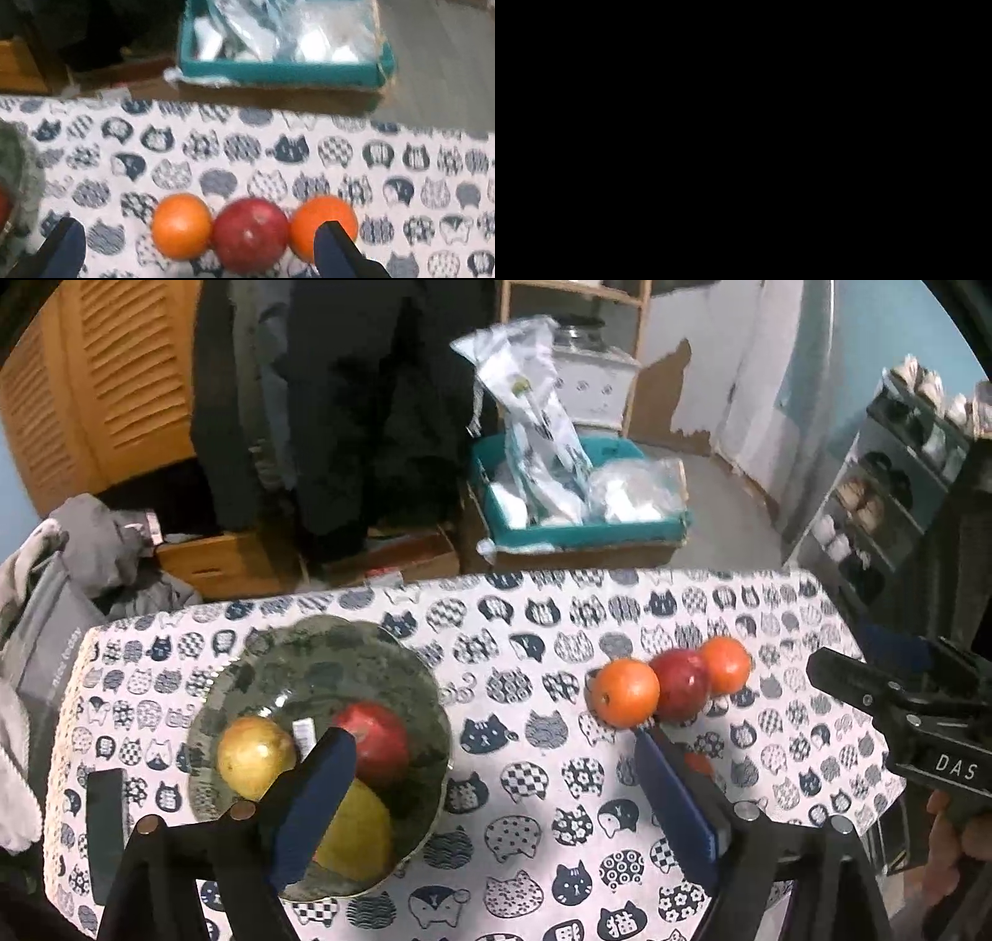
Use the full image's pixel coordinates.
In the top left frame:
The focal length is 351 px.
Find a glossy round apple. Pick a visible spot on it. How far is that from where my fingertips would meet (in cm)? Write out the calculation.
Where the fingertips would meet: at (201, 230), depth ≈ 12.9 cm
Glossy round apple: at (251, 234), depth ≈ 27.8 cm
Forward = object depth − fingertip depth = 27.8 − 12.9 = 14.9 cm
Right of the fingertips ≈ 4.2 cm
Down from the fingertips ≈ 4.6 cm
Distance = √(forward² + right² + down²) = √(14.9² + 4.2² + 4.6²) = 16.1 cm
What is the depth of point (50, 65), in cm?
93.5
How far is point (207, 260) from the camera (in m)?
0.323
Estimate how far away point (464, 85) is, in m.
0.955
